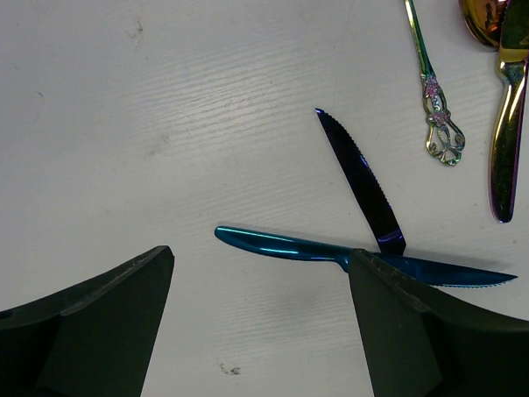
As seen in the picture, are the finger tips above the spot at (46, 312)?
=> Yes.
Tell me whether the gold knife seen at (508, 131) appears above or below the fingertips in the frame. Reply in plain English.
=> In the frame, the gold knife seen at (508, 131) is above the fingertips.
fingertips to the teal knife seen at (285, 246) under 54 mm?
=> no
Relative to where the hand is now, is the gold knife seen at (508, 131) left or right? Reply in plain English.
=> Compared with the jaws, the gold knife seen at (508, 131) is off to the right.
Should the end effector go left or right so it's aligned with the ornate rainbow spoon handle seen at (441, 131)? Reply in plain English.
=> Compared with the jaws, the ornate rainbow spoon handle seen at (441, 131) is off to the right.
